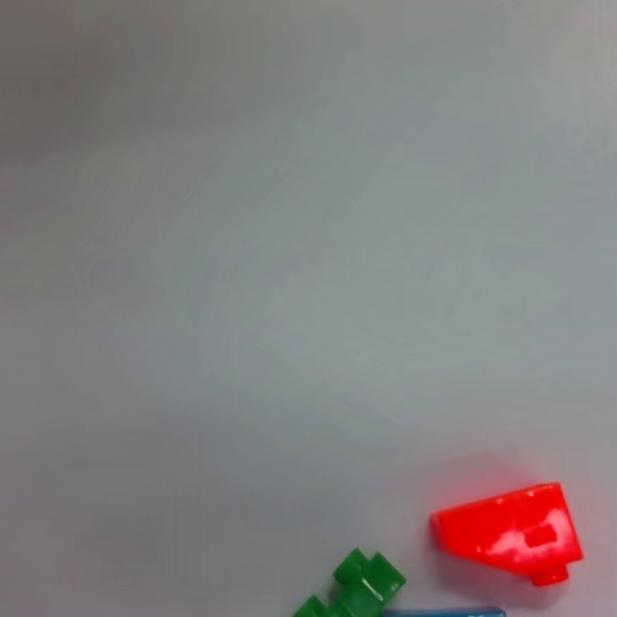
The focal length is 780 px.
Estimate the red block's real width, not how big it looks in the image. Reply in plain English.
The red block is roughly 19 mm across.
What is the real-world size of the red block at its longest? Reply in plain English.
The estimated length of the red block is 27 mm.
Say the depth of the red block. Reply in plain English.
The picture puts the red block at a depth of 190 mm.
